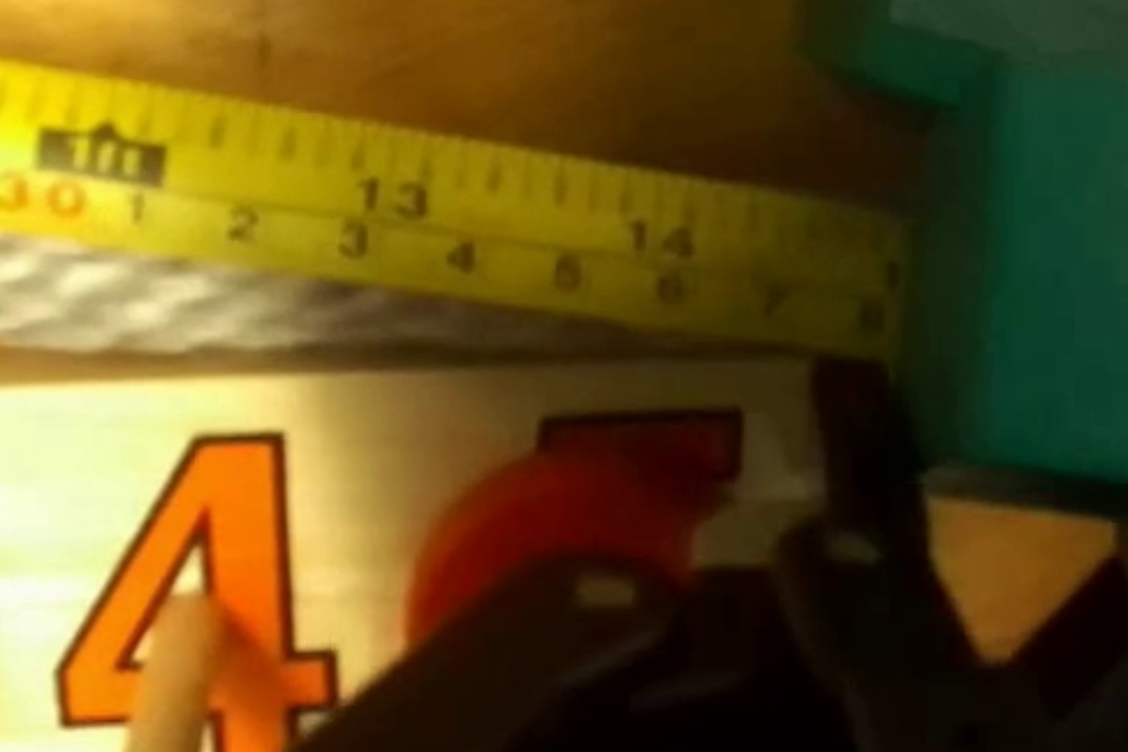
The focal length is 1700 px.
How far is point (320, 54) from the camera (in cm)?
17.4
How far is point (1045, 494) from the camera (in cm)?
13.9
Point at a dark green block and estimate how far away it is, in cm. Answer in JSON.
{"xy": [1080, 362], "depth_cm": 13.3}
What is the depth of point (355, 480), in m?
0.175
